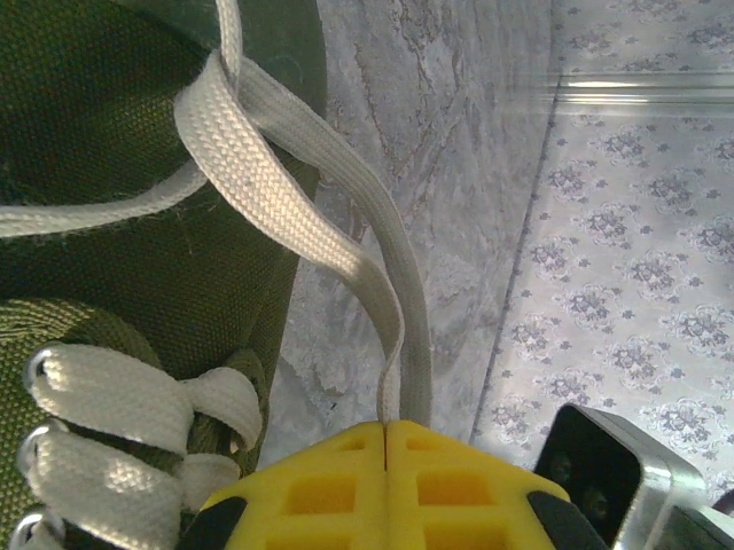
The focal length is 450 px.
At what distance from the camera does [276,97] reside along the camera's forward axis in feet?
0.277

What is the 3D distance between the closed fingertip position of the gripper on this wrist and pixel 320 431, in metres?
0.149

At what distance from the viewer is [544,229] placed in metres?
0.649

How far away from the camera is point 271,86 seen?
8.3cm

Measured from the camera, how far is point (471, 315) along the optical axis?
0.444 metres

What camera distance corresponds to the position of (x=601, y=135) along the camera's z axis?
0.641m

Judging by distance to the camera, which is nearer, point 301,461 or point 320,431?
point 301,461

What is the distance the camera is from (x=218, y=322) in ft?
0.305

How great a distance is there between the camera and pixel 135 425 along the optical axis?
0.070m

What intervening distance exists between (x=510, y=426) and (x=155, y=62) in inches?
24.59

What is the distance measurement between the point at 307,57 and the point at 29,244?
76 mm

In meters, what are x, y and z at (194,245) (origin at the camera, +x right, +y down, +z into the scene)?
(-0.034, -0.006, 0.086)

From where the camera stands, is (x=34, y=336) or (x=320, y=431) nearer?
(x=34, y=336)

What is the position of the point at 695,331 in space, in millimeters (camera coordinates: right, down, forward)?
(392, 68, 541)

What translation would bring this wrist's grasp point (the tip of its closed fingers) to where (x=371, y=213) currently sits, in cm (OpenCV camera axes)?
(-0.2, -5.0, 1.3)

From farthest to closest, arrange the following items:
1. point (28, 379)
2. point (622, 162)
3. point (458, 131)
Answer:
point (622, 162) > point (458, 131) > point (28, 379)

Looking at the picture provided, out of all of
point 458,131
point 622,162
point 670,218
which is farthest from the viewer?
point 622,162

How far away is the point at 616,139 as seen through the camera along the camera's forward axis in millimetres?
631

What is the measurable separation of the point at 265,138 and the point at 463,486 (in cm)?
7.4

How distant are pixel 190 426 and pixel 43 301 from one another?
0.104ft

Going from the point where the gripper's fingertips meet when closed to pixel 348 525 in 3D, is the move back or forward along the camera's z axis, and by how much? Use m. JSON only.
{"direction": "back", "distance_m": 0.036}

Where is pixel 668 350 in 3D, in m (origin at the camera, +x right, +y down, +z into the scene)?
(0.364, 0.092, 0.549)

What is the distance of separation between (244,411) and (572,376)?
1.927ft

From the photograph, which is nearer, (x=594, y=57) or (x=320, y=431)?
(x=320, y=431)

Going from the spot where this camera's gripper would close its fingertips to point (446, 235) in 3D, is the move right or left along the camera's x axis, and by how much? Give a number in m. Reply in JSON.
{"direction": "right", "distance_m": 0.054}

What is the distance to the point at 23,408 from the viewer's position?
0.066 meters

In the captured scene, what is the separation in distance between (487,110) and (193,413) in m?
0.352
